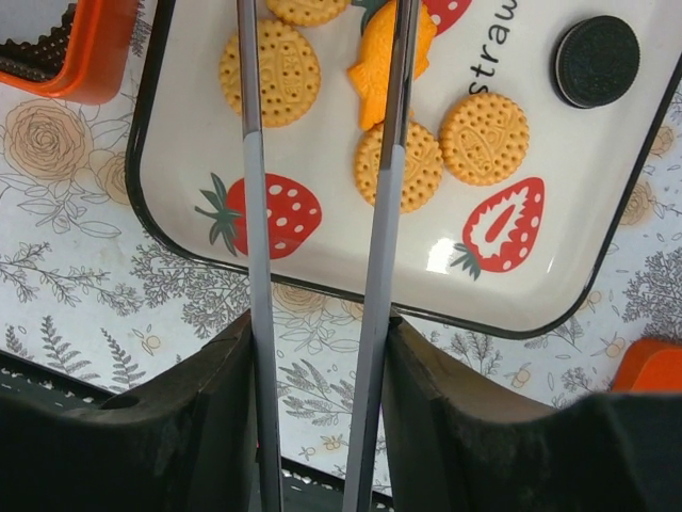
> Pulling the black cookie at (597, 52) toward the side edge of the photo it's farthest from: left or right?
Left
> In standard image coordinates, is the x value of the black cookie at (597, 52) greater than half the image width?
Yes
